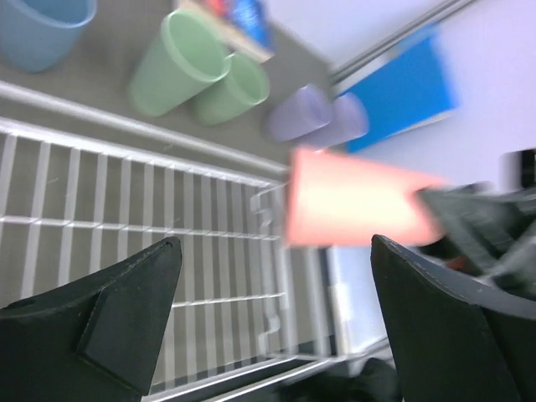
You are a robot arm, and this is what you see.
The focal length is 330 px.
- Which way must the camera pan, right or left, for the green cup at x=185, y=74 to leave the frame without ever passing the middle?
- Right
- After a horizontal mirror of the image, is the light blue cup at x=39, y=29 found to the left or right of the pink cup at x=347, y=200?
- Right
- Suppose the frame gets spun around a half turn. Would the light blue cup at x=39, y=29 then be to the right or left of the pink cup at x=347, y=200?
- Right
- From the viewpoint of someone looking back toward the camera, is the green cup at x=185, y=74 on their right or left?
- Right
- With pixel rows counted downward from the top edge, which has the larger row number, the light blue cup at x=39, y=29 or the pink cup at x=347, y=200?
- The pink cup
